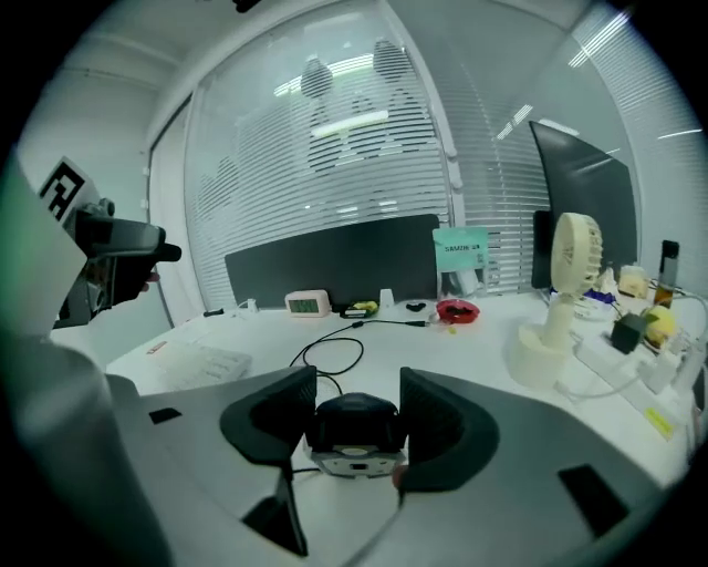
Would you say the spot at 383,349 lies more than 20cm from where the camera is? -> yes
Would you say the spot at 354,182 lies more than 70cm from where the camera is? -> no
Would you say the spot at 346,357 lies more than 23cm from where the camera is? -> yes
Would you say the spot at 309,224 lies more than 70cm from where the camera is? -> no
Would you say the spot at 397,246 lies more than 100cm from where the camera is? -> no
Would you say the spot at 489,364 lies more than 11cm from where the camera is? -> yes
